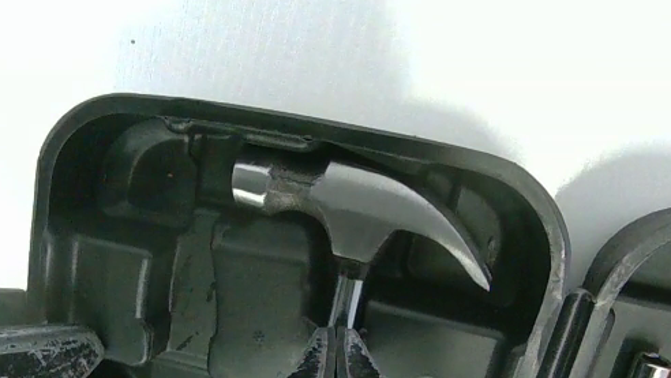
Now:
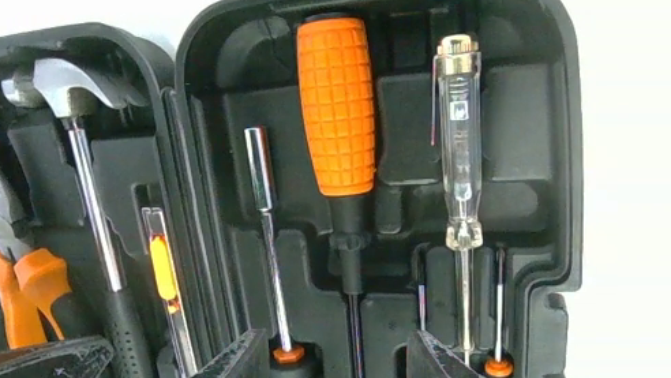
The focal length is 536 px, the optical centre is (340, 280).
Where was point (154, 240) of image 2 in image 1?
out of view
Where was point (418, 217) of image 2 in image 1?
out of view
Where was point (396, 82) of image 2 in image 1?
out of view
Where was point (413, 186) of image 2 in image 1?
out of view
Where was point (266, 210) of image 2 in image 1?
out of view
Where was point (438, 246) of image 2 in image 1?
out of view
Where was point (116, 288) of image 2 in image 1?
out of view
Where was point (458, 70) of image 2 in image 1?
out of view
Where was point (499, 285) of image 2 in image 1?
out of view
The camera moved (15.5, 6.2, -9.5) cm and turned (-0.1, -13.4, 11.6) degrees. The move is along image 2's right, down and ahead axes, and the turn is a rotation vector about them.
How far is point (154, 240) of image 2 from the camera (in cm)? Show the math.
In image 1: out of view, so can't triangulate
Estimated depth: about 24.3 cm
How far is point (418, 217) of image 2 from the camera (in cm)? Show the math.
In image 1: out of view, so can't triangulate
Estimated depth: about 21.8 cm
